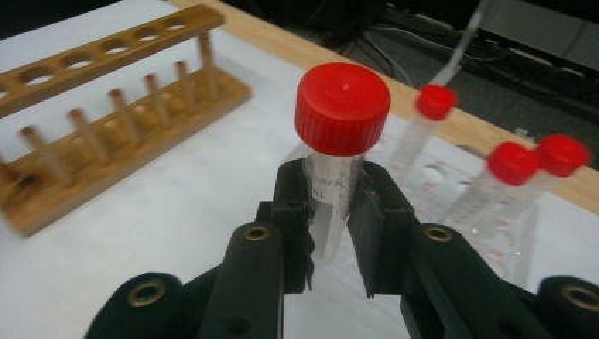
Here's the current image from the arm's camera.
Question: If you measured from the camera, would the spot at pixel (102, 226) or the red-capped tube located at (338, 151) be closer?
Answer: I'd say the red-capped tube located at (338, 151).

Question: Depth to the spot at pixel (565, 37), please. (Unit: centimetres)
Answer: 123.4 cm, roughly.

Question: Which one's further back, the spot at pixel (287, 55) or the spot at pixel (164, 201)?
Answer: the spot at pixel (287, 55)

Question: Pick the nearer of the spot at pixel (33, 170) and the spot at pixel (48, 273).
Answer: Should be the spot at pixel (48, 273).

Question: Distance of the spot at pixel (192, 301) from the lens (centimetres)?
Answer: I'd estimate 6.2 cm.

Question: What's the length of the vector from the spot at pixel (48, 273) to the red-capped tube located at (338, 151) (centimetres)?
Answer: Looks like 25.6 cm.

